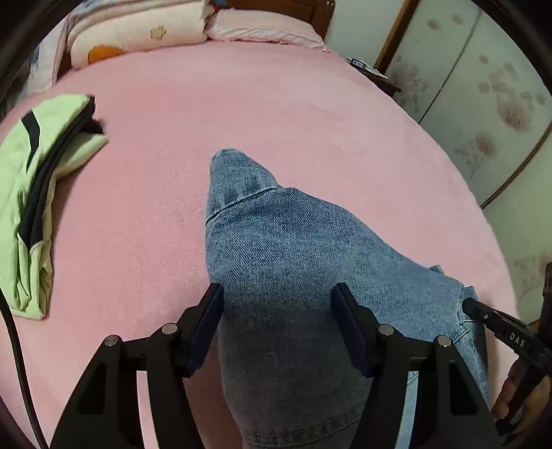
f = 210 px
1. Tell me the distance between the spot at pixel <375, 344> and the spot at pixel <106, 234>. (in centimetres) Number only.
19.8
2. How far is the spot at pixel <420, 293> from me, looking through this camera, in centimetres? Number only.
16.4
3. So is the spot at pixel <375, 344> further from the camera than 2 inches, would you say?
yep
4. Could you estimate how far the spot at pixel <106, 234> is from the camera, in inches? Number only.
5.5
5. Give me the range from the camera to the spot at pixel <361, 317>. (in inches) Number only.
3.3
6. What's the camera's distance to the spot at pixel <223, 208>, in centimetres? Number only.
14.0
